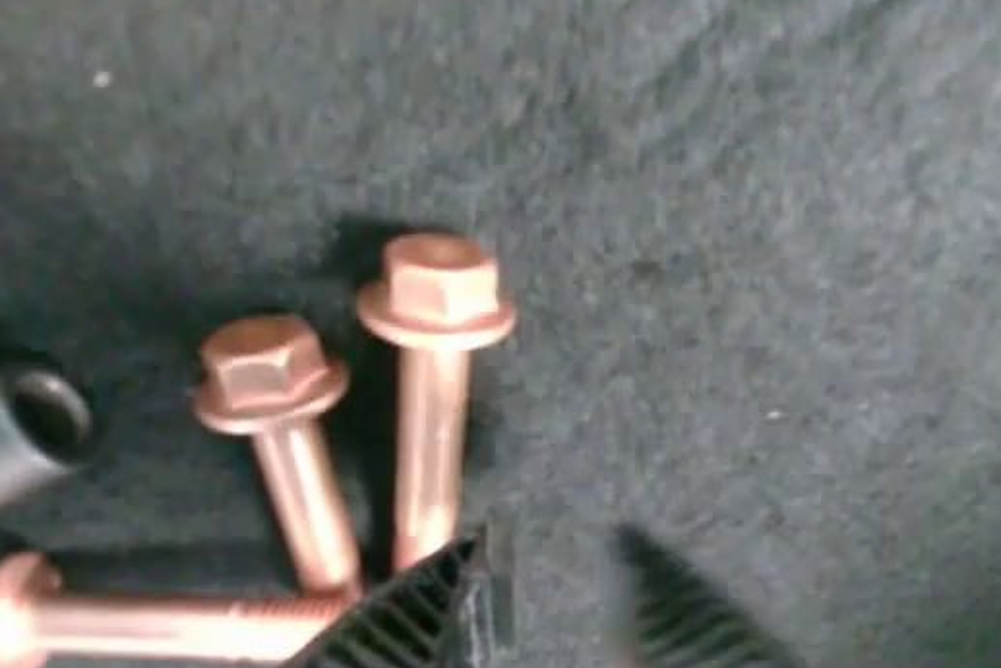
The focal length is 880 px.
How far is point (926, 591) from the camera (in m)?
0.152
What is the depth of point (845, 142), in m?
0.118
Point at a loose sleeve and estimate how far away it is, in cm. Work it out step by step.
Position in the image: (24, 430)
Edges: (41, 357), (41, 488)
Size in pixels = 488 − 357 = 131 px
Real size ≈ 2.0 cm
Distance = focal length × real size ÷ size in pixels = 880 × 2.0 ÷ 131 = 13.4 cm
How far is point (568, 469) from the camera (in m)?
0.141
